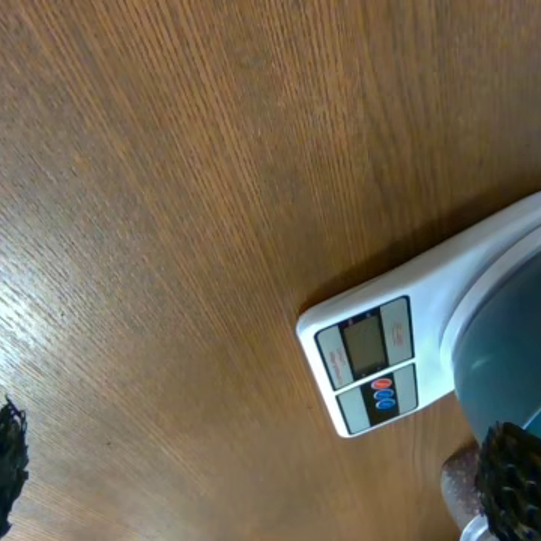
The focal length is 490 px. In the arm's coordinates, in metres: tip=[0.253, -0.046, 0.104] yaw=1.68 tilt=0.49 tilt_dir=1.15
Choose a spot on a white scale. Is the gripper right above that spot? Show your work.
White scale: pixel (377, 335)
Spot straight below the gripper: (123, 170)
Offset right in the picture ≈ 0.121 m
Offset up in the picture ≈ -0.122 m
Picture right, in the arm's axes = (cos(yaw), sin(yaw)) = (cos(1.68), sin(1.68)) = (-0.109, 0.994)
Picture up, in the arm's axes = (-sin(yaw), cos(yaw)) = (-0.994, -0.109)
Move = offset right * picture right + offset up * picture up = 0.121 * (-0.109, 0.994) + (-0.122) * (-0.994, -0.109) = (0.108, 0.134) m
Target = tip + move = (0.253, -0.046) + (0.108, 0.134) = (0.361, 0.088) m
Length of the move = sqrt(0.108^2 + 0.134^2) = 0.172 m
Lined up (within 0.02 m)? 0.172 >= 0.02, so no
